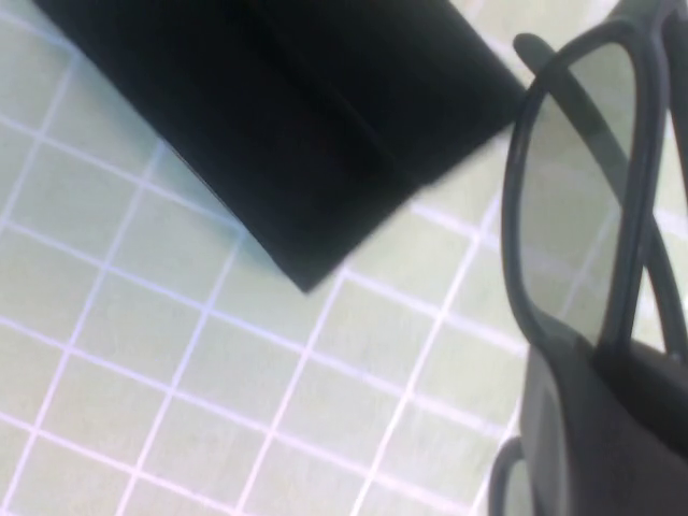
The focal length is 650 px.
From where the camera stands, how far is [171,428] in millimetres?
297

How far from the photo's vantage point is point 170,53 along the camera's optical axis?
25.3cm

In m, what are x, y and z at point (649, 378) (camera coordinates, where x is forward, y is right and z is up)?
(0.097, 0.045, -0.016)

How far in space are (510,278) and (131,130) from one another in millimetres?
177

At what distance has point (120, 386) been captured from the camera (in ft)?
0.97

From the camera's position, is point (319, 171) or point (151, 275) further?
point (151, 275)

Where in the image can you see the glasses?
(567,183)

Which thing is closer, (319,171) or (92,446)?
(319,171)

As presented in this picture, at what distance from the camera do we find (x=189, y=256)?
28.8cm

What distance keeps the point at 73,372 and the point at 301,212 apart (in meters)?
0.13

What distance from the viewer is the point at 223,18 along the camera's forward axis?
25.0 cm

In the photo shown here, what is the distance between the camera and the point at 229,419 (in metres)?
0.30

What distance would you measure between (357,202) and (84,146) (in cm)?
12.3

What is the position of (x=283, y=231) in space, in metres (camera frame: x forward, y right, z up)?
(0.256, -0.023, 0.016)

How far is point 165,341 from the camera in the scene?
29.4 centimetres

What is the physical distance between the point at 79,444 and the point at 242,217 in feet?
0.44

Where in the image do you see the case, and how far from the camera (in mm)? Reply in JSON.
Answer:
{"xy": [302, 119], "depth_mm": 252}

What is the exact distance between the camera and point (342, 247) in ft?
0.85

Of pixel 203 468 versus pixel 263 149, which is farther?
pixel 203 468
